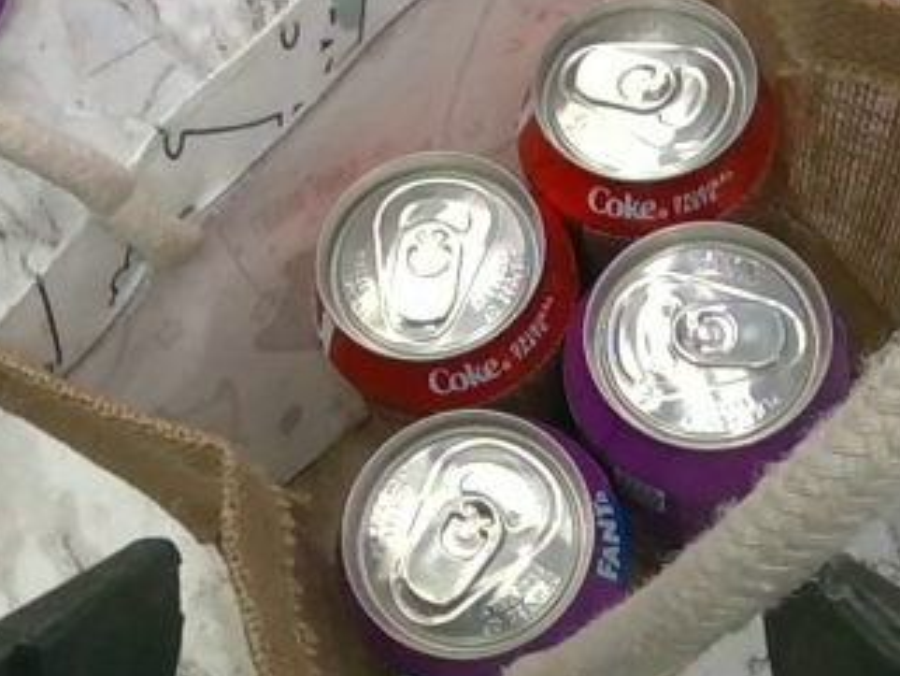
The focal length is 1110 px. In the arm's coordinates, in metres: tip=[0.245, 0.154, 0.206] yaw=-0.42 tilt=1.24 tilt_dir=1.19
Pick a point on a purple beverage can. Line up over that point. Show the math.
Purple beverage can: at (483, 545)
Going straight down, the gripper lands at: (531, 654)
Gap right in the image ≈ -0.009 m
Gap up in the image ≈ 0.022 m
Image right, in the arm's axes = (cos(yaw), sin(yaw)) = (cos(-0.42), sin(-0.42)) = (0.913, -0.408)
Image up, in the arm's axes = (-sin(yaw), cos(yaw)) = (0.408, 0.913)
Move = gap right · image right + gap up · image up = -0.009 · (0.913, -0.408) + 0.022 · (0.408, 0.913) = (0.001, 0.024) m
Goal = tip + move = (0.245, 0.154) + (0.001, 0.024) = (0.246, 0.178) m
Length of the move = √(0.001² + 0.024²) = 0.024 m
Lined up before moving (within 0.02 m)? 0.024 ≥ 0.02, so no
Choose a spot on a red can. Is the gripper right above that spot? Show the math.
Red can: at (447, 279)
Going straight down, the gripper lands at: (531, 654)
Gap right in the image ≈ -0.018 m
Gap up in the image ≈ 0.084 m
Image right, in the arm's axes = (cos(yaw), sin(yaw)) = (cos(-0.42), sin(-0.42)) = (0.913, -0.408)
Image up, in the arm's axes = (-sin(yaw), cos(yaw)) = (0.408, 0.913)
Move = gap right · image right + gap up · image up = -0.018 · (0.913, -0.408) + 0.084 · (0.408, 0.913) = (0.018, 0.084) m
Goal = tip + move = (0.245, 0.154) + (0.018, 0.084) = (0.263, 0.238) m
Length of the move = √(0.018² + 0.084²) = 0.086 m
Lined up (within 0.02 m)? 0.086 ≥ 0.02, so no
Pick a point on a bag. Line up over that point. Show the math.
Bag: at (161, 349)
Going straight down, the gripper lands at: (531, 654)
Gap right in the image ≈ -0.088 m
Gap up in the image ≈ 0.075 m
Image right, in the arm's axes = (cos(yaw), sin(yaw)) = (cos(-0.42), sin(-0.42)) = (0.913, -0.408)
Image up, in the arm's axes = (-sin(yaw), cos(yaw)) = (0.408, 0.913)
Move = gap right · image right + gap up · image up = -0.088 · (0.913, -0.408) + 0.075 · (0.408, 0.913) = (-0.050, 0.104) m
Goal = tip + move = (0.245, 0.154) + (-0.050, 0.104) = (0.195, 0.258) m
Length of the move = √((-0.050)² + 0.104²) = 0.115 m
Lined up before moving (within 0.02 m)? 0.115 ≥ 0.02, so no
